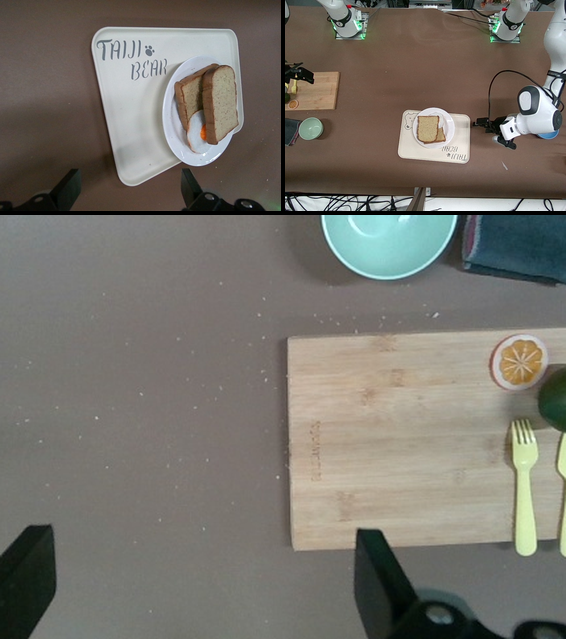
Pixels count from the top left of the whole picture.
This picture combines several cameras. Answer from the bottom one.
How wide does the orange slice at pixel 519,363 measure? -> around 59 mm
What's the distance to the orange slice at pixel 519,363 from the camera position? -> around 509 mm
